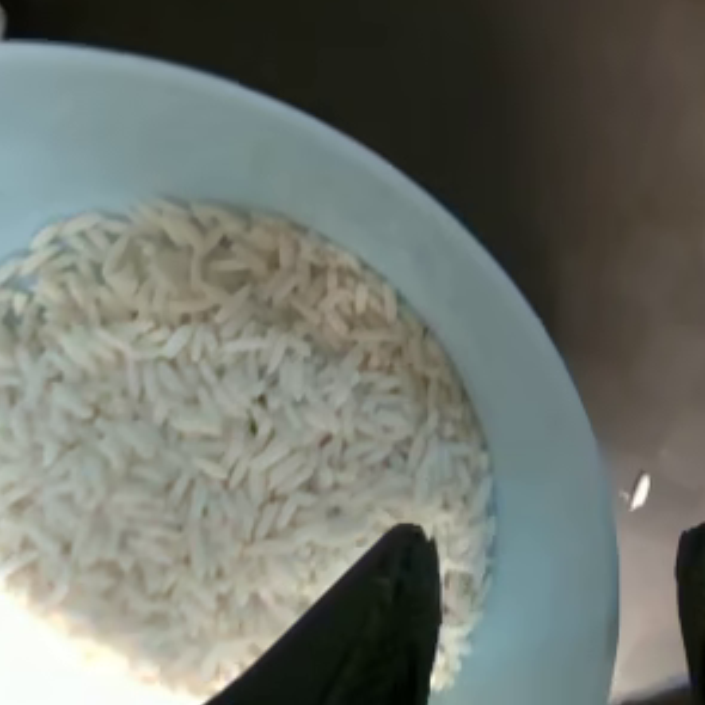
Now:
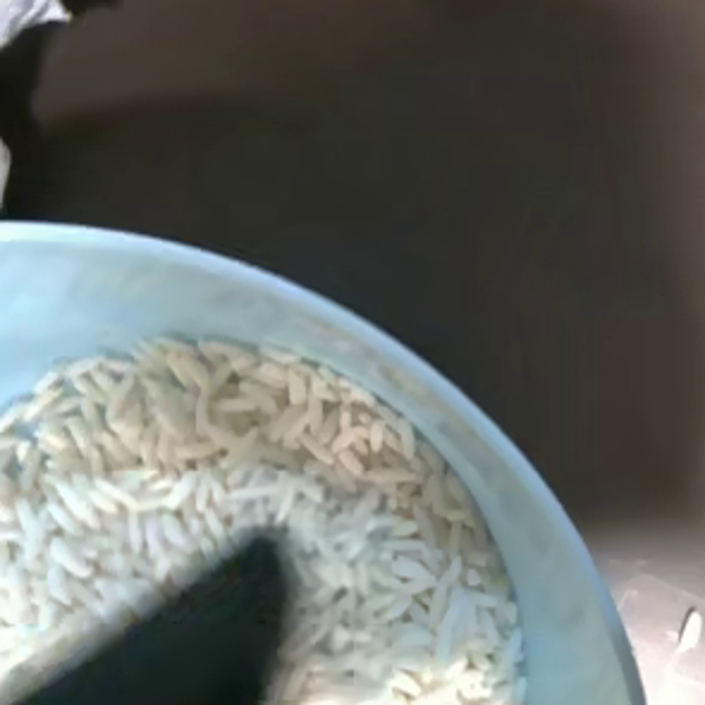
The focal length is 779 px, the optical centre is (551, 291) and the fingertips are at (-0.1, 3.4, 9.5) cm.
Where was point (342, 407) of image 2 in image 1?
[329, 271]
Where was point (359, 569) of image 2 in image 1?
[344, 418]
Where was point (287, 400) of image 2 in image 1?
[277, 263]
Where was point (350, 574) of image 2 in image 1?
[336, 422]
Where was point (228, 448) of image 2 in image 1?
[220, 304]
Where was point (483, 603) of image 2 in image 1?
[458, 452]
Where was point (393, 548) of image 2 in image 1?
[375, 401]
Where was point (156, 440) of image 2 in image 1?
[151, 296]
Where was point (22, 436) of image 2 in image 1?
[19, 289]
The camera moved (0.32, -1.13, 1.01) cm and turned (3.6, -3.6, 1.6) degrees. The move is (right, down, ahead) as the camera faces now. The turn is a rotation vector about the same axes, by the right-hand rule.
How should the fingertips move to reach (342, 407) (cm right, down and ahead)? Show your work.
In image 1: (329, 271)
Lens distortion: small
With the camera's turn undone = (329, 271) rotated by (-3.6, 3.6, -1.6) degrees = (381, 325)
Shift in y = 325 - 407 = -82 px
Pixels from centre = 325 - 291 = 34 px
Depth = (focal length * move down - pixels from centre * move ahead) / shift = (779 * (-1.13) - 34 * 1.01) / (-82) = (-880.27 - 34.34) / (-82) = -914.61 / (-82) = 11.2 cm
Right of the camera = (x - centre x) * depth / focal length = (342 - 551) * 11.2 / 779 = -3.0 cm
Down from the camera = (y - centre y) * depth / focal length = (407 - 291) * 11.2 / 779 = 1.7 cm
From the fingertips = (right, down, depth) - fingertips = (-3.0, 1.7, 11.2) - (-0.1, 3.4, 9.5) = (-2.9, -1.7, 1.7) cm
Between the fingers? no
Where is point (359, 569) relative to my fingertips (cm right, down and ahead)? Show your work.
In image 1: (344, 418)
Lens distortion: small
With the camera's turn undone = (344, 418) rotated by (-3.6, 3.6, -1.6) degrees = (398, 472)
Shift in y = 472 - 569 = -97 px
Pixels from centre = 472 - 291 = 181 px
Depth = (focal length * move down - pixels from centre * move ahead) / shift = (779 * (-1.13) - 181 * 1.01) / (-97) = (-880.27 - 182.81) / (-97) = -1063.08 / (-97) = 11.0 cm
Right of the camera = (x - centre x) * depth / focal length = (359 - 551) * 11.0 / 779 = -2.7 cm
Down from the camera = (y - centre y) * depth / focal length = (569 - 291) * 11.0 / 779 = 3.9 cm
From the fingertips = (right, down, depth) - fingertips = (-2.7, 3.9, 11.0) - (-0.1, 3.4, 9.5) = (-2.6, 0.5, 1.5) cm
Between the fingers? maybe
